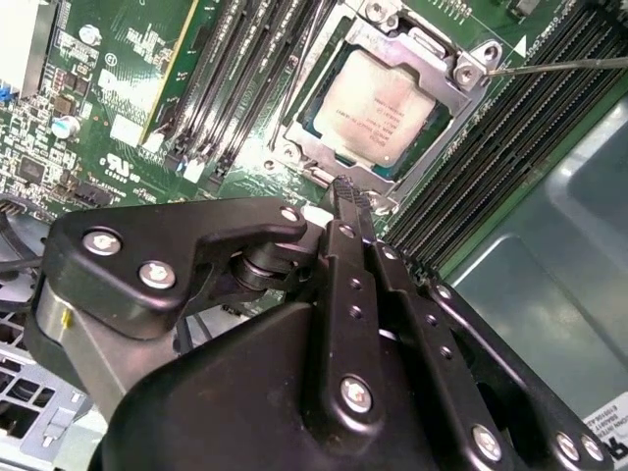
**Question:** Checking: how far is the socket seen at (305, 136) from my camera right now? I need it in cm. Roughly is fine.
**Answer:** Around 18 cm

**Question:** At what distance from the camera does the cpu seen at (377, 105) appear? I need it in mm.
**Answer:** Around 168 mm

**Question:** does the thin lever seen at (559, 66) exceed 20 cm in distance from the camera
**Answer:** No

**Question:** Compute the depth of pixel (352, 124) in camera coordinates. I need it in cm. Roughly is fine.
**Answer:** Around 17 cm

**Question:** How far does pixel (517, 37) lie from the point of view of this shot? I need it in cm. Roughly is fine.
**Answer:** Around 16 cm

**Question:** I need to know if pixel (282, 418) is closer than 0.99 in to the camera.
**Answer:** No

